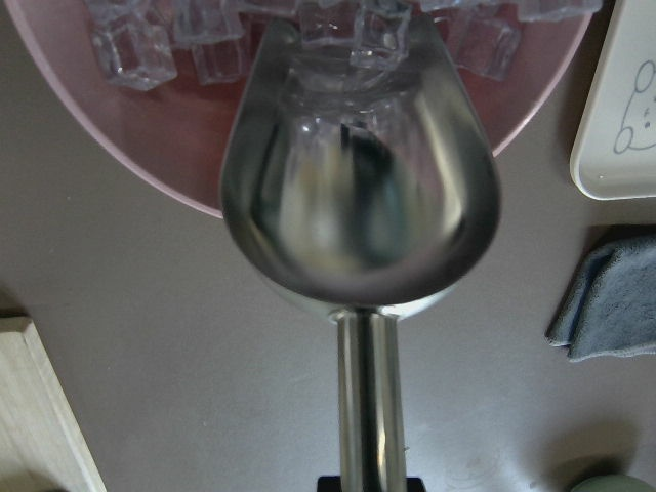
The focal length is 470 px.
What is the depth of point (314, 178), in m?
0.143
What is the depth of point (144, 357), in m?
0.340
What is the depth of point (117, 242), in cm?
29.1
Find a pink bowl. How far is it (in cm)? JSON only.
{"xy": [167, 132], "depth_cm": 19.5}
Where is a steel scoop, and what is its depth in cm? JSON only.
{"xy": [361, 190], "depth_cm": 13.9}
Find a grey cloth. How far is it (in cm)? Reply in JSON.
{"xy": [607, 318], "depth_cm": 39.2}
